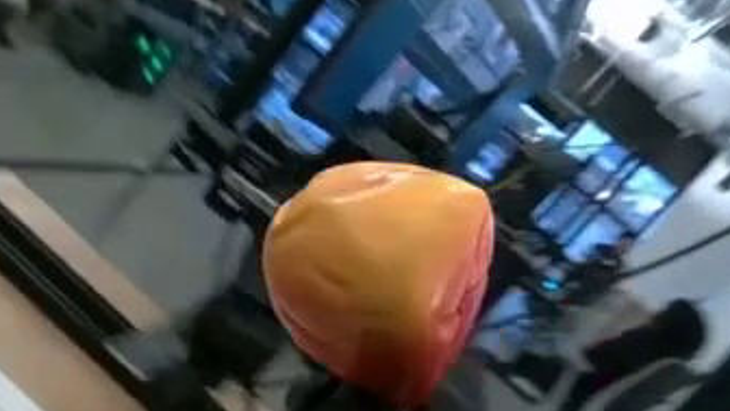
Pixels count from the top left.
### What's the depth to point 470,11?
About 49.2 inches from the camera.

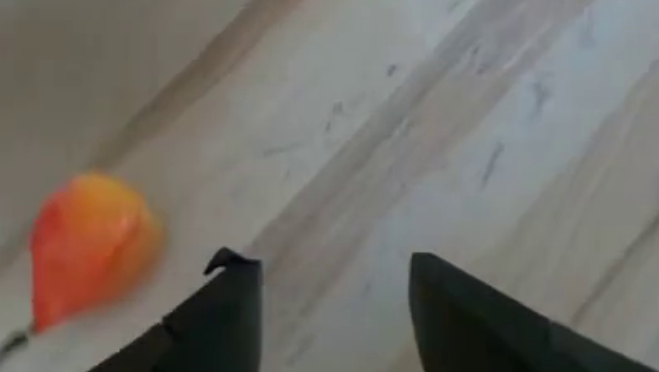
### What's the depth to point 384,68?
About 5.9 inches from the camera.

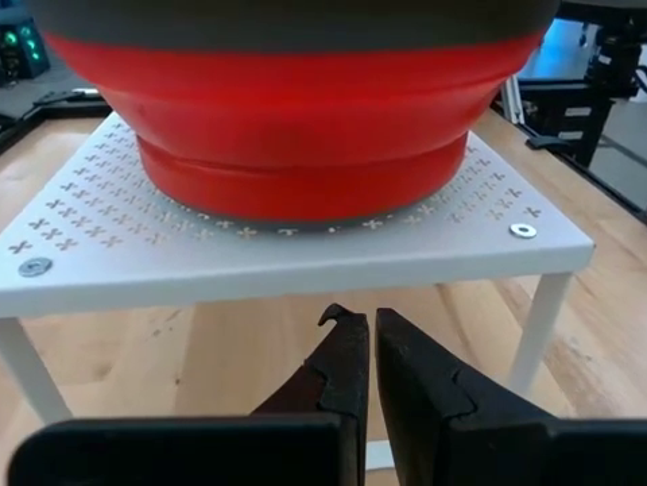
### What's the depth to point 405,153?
About 5.5 inches from the camera.

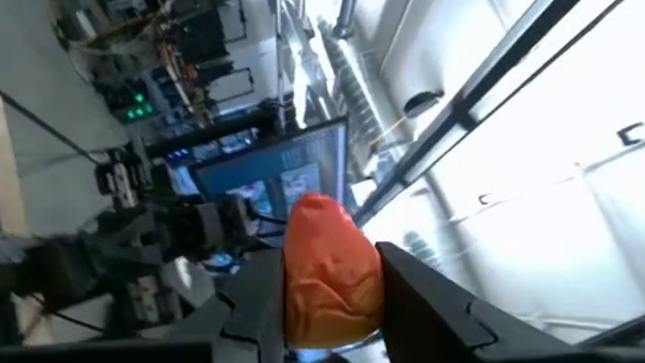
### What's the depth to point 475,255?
About 161.1 inches from the camera.

